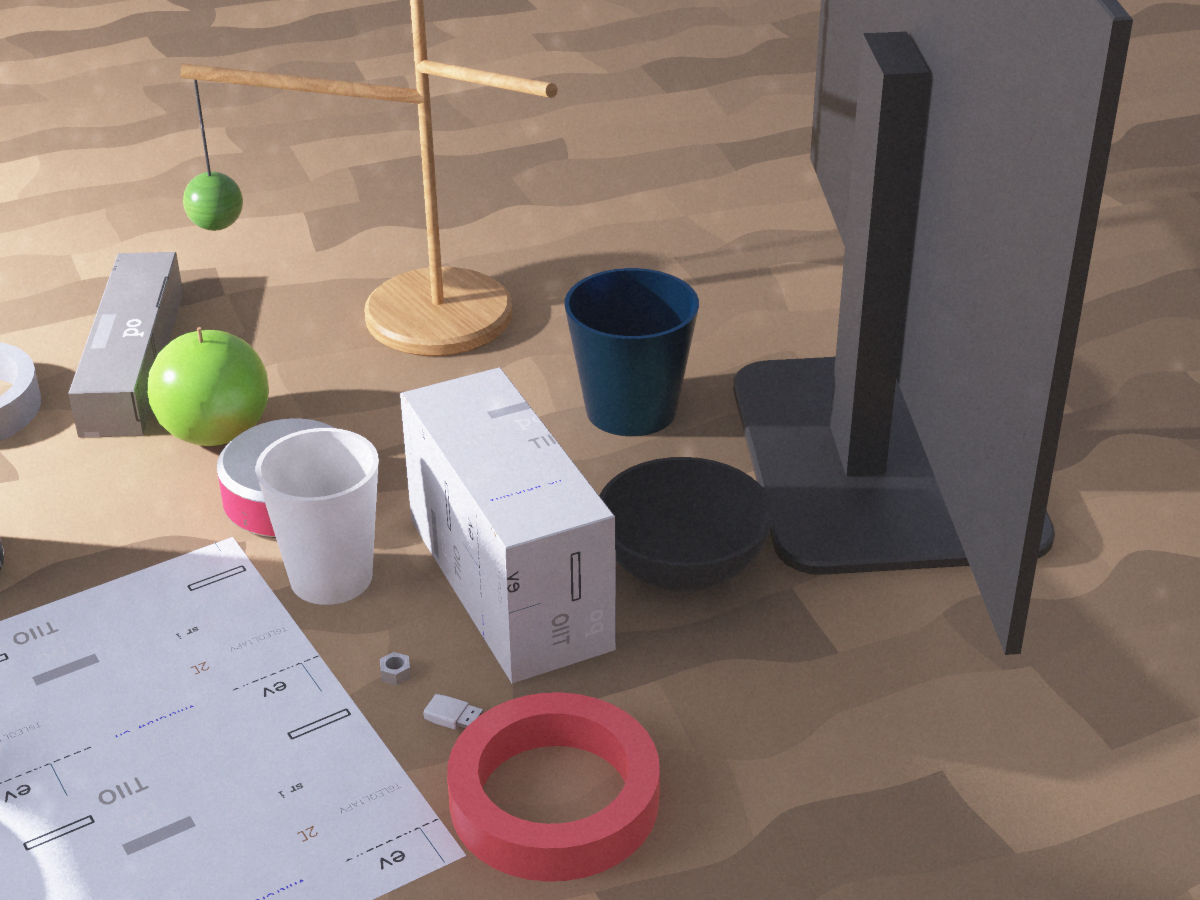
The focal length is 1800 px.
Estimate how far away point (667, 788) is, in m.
0.926
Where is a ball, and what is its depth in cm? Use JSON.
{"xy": [213, 201], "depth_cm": 120.3}
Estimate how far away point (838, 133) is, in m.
1.217
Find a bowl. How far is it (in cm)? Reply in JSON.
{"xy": [687, 522], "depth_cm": 109.2}
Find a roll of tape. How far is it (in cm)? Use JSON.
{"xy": [558, 841], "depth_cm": 86.6}
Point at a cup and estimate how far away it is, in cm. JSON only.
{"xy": [631, 367], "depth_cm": 113.3}
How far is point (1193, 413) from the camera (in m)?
1.193
